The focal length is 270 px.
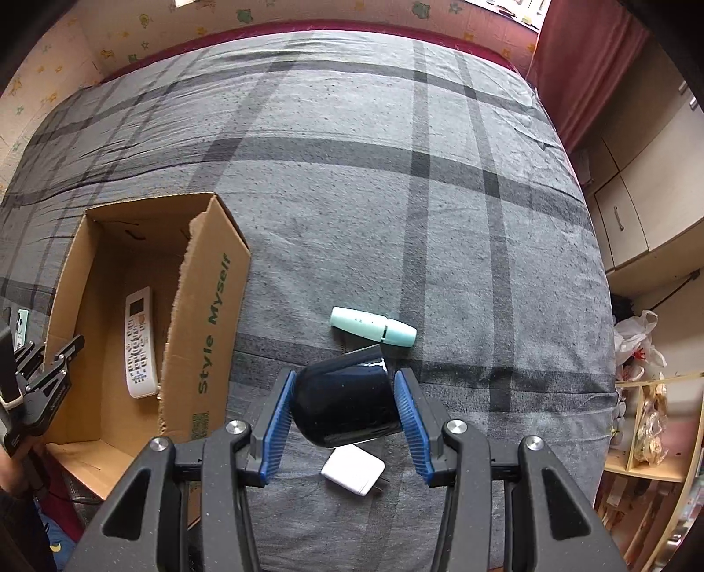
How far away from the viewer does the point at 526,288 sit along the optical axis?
295 mm

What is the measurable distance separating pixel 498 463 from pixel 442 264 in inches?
10.42

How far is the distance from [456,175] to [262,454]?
401 millimetres

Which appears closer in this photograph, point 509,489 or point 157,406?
point 509,489

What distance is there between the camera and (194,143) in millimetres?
350

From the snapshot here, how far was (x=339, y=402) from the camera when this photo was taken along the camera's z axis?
0.093 meters

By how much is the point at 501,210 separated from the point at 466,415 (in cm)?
28.2

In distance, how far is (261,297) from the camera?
28.4 centimetres

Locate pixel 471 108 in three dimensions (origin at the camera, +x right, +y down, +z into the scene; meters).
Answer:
(0.249, -0.393, 0.392)

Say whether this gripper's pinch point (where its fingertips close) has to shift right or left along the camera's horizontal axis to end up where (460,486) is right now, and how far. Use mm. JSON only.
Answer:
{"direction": "right", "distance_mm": 26}

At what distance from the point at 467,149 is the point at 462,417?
1.296ft

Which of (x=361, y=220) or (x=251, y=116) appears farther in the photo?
(x=251, y=116)

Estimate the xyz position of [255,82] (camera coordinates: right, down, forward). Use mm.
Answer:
(-190, -464, 396)

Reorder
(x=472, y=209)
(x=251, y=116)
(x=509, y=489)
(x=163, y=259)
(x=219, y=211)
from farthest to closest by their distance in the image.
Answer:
1. (x=251, y=116)
2. (x=472, y=209)
3. (x=163, y=259)
4. (x=219, y=211)
5. (x=509, y=489)

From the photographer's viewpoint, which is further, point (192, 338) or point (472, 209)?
point (472, 209)

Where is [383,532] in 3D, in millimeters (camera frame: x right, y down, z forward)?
(40, 244, 215)

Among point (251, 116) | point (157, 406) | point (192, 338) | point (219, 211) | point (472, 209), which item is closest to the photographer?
point (192, 338)

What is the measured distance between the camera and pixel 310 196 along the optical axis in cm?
32.2

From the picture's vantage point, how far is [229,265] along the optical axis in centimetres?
24.1

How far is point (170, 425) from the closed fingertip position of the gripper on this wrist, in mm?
139

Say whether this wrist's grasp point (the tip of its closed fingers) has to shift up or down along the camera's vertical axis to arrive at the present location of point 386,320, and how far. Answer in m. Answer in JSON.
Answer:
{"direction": "up", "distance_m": 0.022}

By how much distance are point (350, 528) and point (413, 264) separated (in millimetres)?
305

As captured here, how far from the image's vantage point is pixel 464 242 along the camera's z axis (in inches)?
12.22

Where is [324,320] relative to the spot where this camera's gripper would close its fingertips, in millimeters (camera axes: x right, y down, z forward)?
(-24, -21, 153)

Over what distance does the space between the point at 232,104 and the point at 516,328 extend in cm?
59.9

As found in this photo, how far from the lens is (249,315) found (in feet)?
0.915

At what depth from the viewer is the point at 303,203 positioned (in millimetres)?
319
